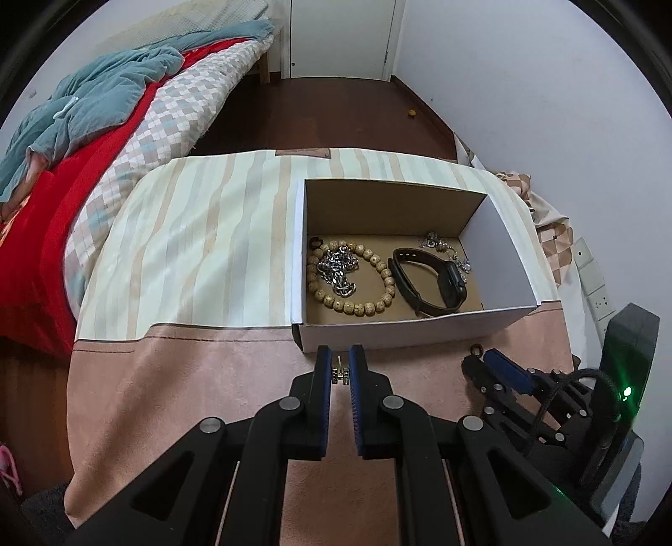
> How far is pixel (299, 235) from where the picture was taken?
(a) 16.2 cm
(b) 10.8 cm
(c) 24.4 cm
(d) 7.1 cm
(a)
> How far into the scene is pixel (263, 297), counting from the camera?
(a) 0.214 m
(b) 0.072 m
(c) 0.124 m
(a)
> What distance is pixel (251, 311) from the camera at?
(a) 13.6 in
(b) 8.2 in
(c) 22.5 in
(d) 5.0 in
(b)
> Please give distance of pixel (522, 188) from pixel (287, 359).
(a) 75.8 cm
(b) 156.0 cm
(a)
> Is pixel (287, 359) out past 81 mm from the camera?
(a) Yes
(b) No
(a)
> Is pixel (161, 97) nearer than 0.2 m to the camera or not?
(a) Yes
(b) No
(b)
